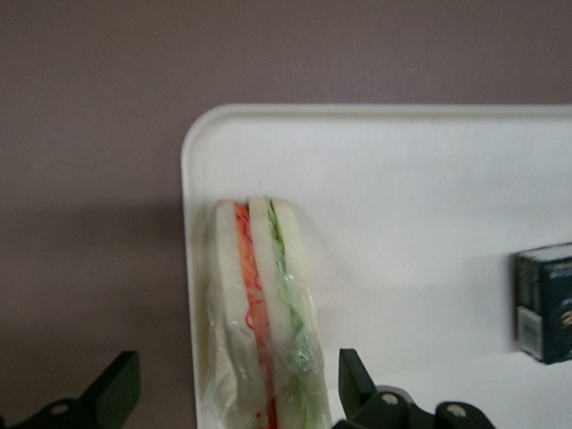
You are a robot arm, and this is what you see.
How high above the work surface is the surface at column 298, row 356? Its height is 8 cm.
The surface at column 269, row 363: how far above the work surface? It's 8 cm up.
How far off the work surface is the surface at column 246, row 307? It's 6 cm up.
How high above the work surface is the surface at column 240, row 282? Its height is 5 cm.
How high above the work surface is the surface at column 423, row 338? Its height is 0 cm.
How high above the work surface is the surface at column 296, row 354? Its height is 8 cm.
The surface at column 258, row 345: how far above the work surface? Its height is 8 cm.
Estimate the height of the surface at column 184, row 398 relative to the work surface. It's 0 cm up.
